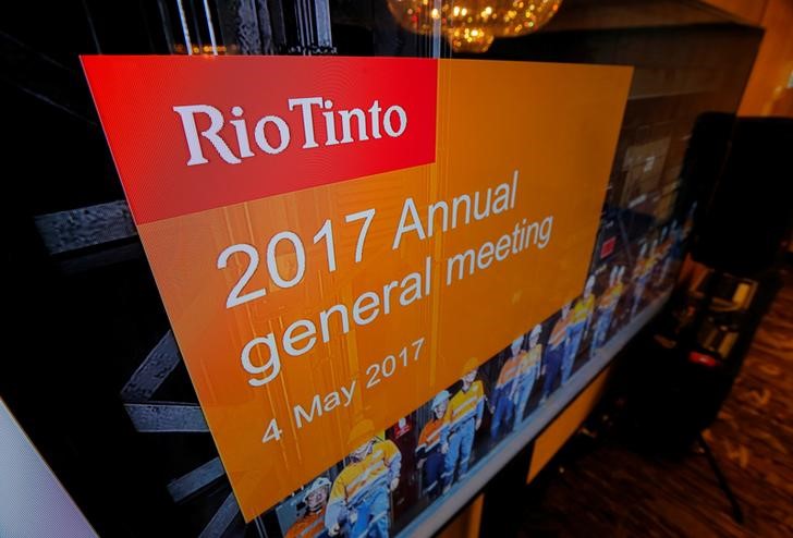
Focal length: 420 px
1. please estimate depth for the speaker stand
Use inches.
67.9 in
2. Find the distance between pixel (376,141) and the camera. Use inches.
22.8 in
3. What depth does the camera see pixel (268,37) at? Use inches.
19.4 in
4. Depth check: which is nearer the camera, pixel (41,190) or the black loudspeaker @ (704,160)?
Pixel (41,190)
